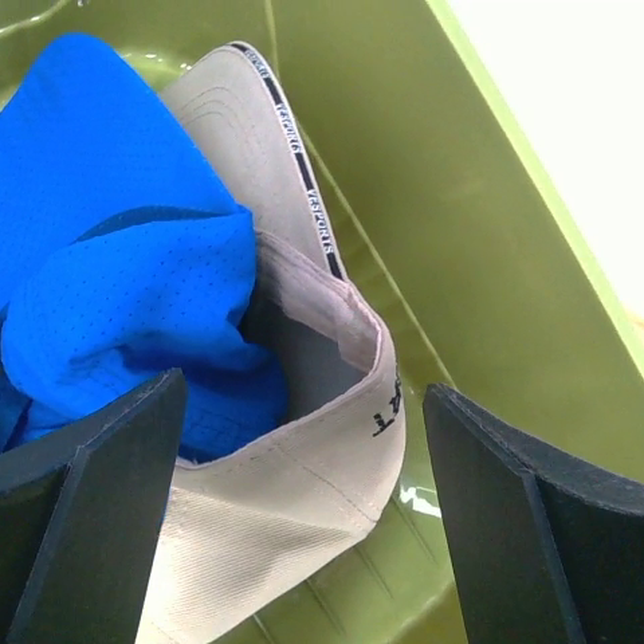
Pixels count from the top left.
Query: left or right: which way does the olive-green bin at x=463, y=244 go to reach the blue cap at x=81, y=224? Format: JSON
Result: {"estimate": "left"}
Query: Looking at this image, if the gripper moves 20 cm forward, will the fingertips travel beyond the blue cap at x=81, y=224? Format: JSON
Result: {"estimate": true}
